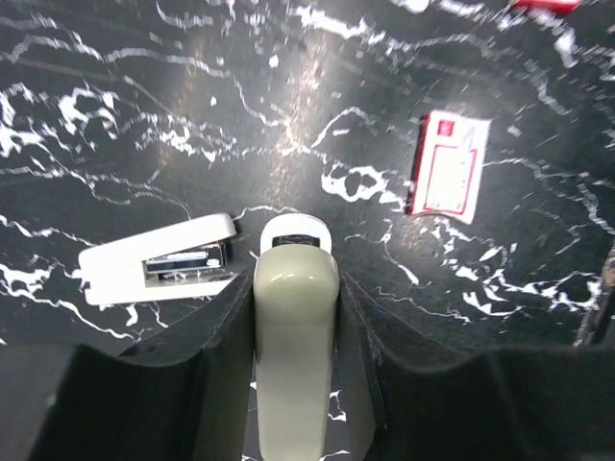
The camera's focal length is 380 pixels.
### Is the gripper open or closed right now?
It is closed around a pale green object held between its fingers.

### Which one's nearer, the spot at pixel x=78, y=40 or the pale green stapler seen at x=295, y=356?
pale green stapler seen at x=295, y=356

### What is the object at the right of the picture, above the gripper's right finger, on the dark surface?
It is a small box with a white and red front and a dark side.

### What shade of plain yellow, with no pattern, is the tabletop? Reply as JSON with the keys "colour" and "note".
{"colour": "black or dark grey", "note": "The tabletop isn't plain yellow; it is dark with white marble-like veins."}

